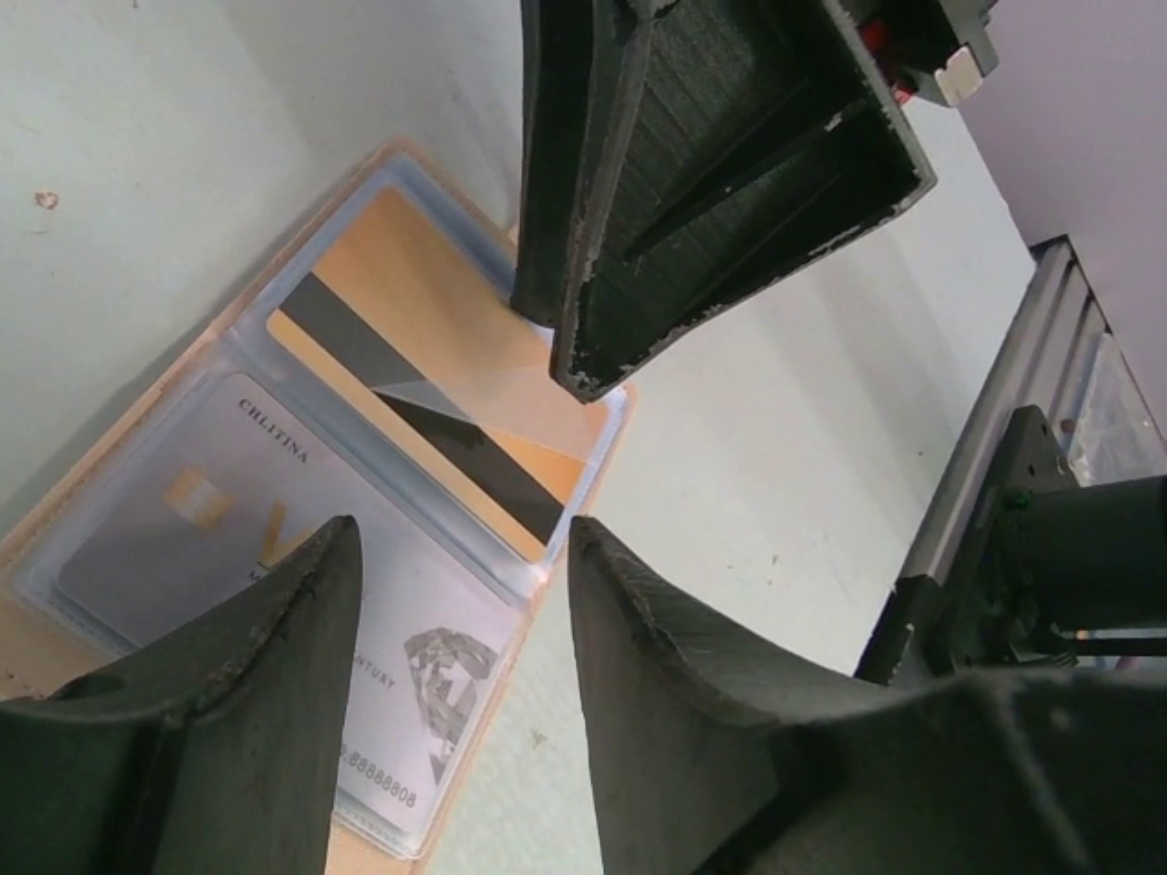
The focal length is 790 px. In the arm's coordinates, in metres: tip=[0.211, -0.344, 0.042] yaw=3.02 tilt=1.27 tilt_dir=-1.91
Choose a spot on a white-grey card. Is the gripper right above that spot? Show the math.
White-grey card: at (237, 487)
Going straight down, the gripper lands at: (372, 560)
Gap right in the picture: about -0.032 m
Gap up in the picture: about 0.012 m
Picture right, in the arm's axes = (cos(yaw), sin(yaw)) = (cos(3.02), sin(3.02)) = (-0.993, 0.121)
Picture up, in the arm's axes = (-sin(yaw), cos(yaw)) = (-0.121, -0.993)
Move = gap right * picture right + gap up * picture up = -0.032 * (-0.993, 0.121) + 0.012 * (-0.121, -0.993) = (0.030, -0.016) m
Target = tip + move = (0.211, -0.344) + (0.030, -0.016) = (0.241, -0.360) m
Length of the move = sqrt(0.030^2 + (-0.016)^2) = 0.034 m
Lined up (within 0.02 m)? 0.034 >= 0.02, so no
